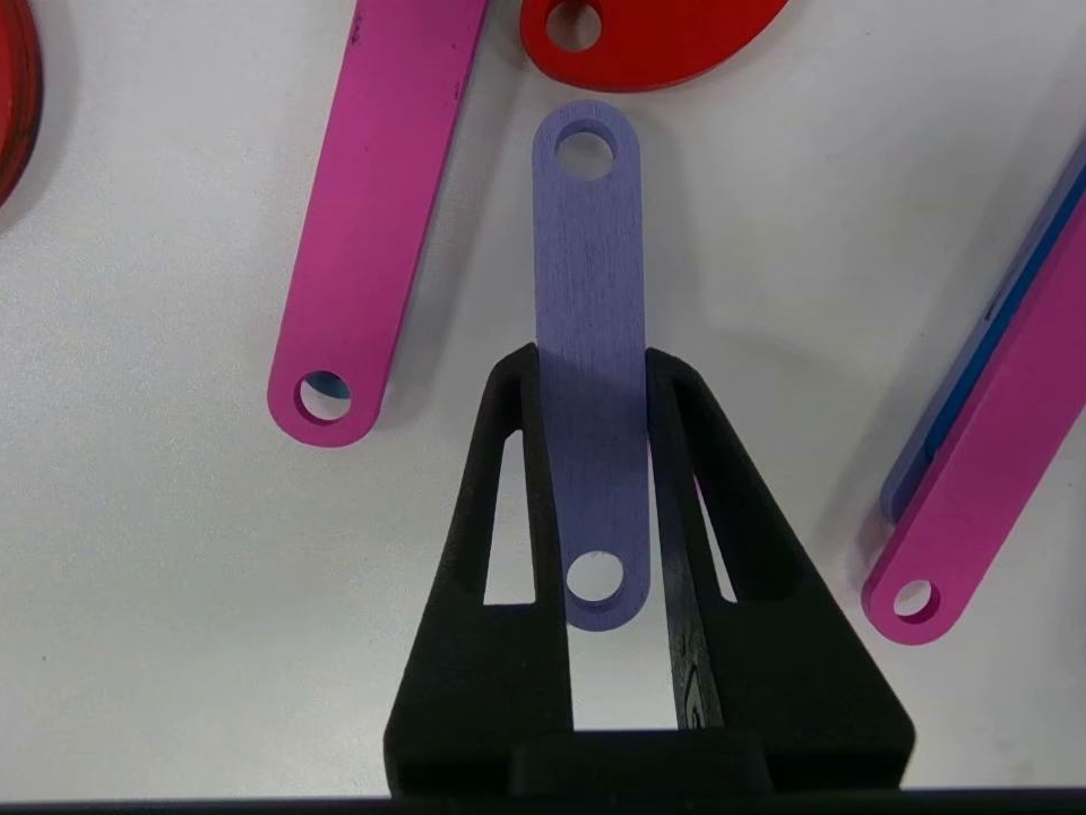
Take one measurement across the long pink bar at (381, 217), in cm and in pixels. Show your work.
True size ≈ 2.0 cm
Endpoints: (311, 199), (425, 229)
Apparent size = √((425 - 311)² + (229 - 199)²) = 118 px
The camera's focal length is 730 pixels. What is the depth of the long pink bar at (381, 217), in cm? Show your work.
Distance = focal length · true size / apparent size = 730 · 2.0 / 118 = 12.4 cm
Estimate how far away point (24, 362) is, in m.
0.135
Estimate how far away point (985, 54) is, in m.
0.134
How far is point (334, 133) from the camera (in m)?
0.121
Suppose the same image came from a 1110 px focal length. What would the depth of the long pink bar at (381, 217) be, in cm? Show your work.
Distance = focal length · true size / apparent size = 1110 · 2.0 / 118 = 18.8 cm
